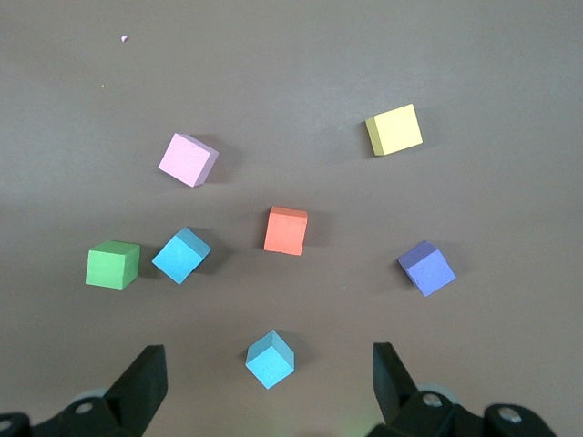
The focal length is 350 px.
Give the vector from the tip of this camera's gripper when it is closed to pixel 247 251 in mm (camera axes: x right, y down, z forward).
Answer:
(-70, -4, 455)

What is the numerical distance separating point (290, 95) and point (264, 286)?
1.082 feet

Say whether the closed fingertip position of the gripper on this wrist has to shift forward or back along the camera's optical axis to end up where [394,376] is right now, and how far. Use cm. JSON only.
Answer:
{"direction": "back", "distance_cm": 4.4}

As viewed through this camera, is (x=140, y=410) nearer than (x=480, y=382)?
Yes

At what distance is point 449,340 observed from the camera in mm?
651

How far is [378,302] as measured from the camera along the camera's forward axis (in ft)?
2.09

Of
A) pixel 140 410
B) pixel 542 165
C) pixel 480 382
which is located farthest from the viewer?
pixel 480 382

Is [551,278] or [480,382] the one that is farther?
[480,382]

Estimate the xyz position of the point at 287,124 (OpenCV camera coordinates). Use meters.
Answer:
(-0.010, -0.156, 0.576)

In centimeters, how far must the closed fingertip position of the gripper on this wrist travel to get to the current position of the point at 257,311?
49.2

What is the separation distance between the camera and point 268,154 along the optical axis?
0.58 meters

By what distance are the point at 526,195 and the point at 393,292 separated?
281 millimetres

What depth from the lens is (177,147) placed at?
522 millimetres

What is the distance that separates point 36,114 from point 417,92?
0.62 meters

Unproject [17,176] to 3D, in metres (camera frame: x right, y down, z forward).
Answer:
(-0.469, -0.075, 0.594)

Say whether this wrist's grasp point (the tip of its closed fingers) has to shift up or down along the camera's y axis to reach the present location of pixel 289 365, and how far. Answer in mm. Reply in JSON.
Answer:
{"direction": "down", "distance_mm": 192}

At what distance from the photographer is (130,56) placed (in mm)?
556

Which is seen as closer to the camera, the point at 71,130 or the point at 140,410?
the point at 140,410

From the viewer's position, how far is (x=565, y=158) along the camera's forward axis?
585mm

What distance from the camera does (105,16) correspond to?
0.55 metres

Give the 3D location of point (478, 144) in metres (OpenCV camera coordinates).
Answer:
(0.307, -0.126, 0.581)

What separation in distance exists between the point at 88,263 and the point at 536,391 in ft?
2.76

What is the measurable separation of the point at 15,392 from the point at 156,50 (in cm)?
68.9

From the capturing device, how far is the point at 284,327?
647 mm

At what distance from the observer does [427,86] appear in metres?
0.56

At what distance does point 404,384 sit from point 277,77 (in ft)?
1.75

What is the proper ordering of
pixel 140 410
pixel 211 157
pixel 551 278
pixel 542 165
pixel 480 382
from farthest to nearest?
pixel 480 382 > pixel 551 278 > pixel 542 165 > pixel 211 157 > pixel 140 410
